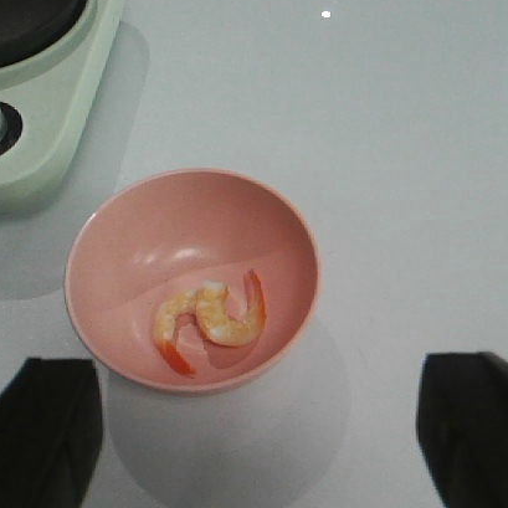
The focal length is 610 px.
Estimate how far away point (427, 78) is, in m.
0.489
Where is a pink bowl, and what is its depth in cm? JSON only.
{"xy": [178, 230], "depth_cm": 37.2}
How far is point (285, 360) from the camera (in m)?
0.360
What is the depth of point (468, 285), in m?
0.387
